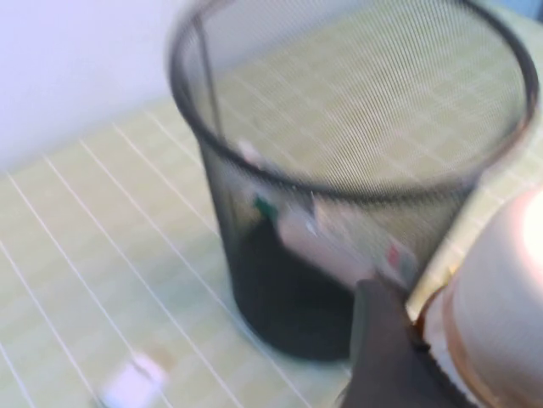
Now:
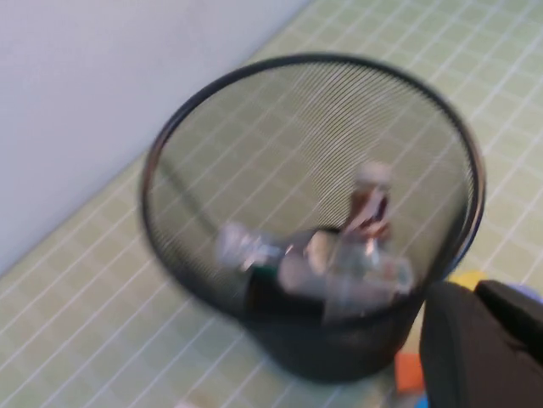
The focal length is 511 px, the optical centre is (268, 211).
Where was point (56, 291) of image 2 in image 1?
[23, 215]
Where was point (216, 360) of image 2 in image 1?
[184, 314]
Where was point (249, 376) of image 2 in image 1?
[217, 336]
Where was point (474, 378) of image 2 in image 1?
on the gripper
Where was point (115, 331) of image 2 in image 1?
[79, 265]
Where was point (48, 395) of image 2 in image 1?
out of view
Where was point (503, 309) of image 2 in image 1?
on the gripper
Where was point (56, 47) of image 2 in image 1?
out of view
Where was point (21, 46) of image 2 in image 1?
out of view
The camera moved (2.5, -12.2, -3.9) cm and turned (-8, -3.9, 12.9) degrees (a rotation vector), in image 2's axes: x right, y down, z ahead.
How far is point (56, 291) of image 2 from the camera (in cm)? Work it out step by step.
Same point in image 1: (23, 215)
Lens distortion: small
Without the rotation = (23, 215) rotated by (8, 3.9, -12.9) degrees = (63, 194)
Parallax in y = 194 - 291 = -97 px
Pixels from centre = 194 - 211 = -17 px
Depth = (focal length · move down - pixels from centre · move ahead) / parallax = (511 · (-12.2) - (-17) · (-3.9)) / (-97) = (-6234.2 - 66.3) / (-97) = -6300.5 / (-97) = 65.0 cm
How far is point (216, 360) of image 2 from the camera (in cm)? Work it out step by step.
Same point in image 1: (184, 314)
Lens distortion: small
Without the rotation = (184, 314) rotated by (8, 3.9, -12.9) degrees = (237, 253)
Parallax in y = 253 - 360 = -107 px
Pixels from centre = 253 - 211 = 42 px
Depth = (focal length · move down - pixels from centre · move ahead) / parallax = (511 · (-12.2) - 42 · (-3.9)) / (-107) = (-6234.2 - (-163.8)) / (-107) = -6070.4 / (-107) = 56.7 cm
